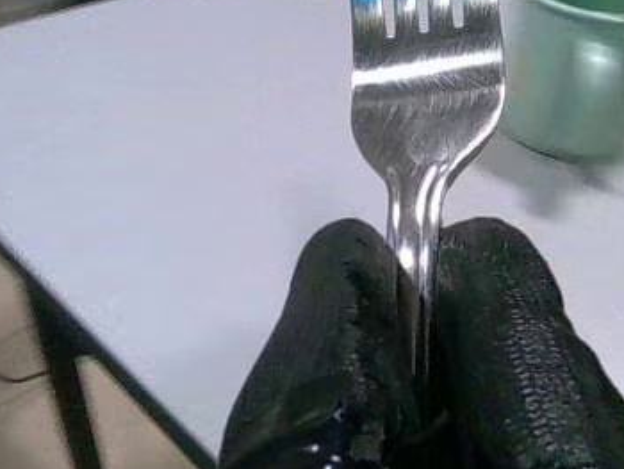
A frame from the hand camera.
range to pixel [29, 241] = 31 centimetres
range to pixel [512, 264] = 8 centimetres
range to pixel [434, 191] = 10 centimetres
range to pixel [138, 380] = 26 centimetres
range to pixel [180, 441] = 24 centimetres
range to pixel [50, 266] = 30 centimetres
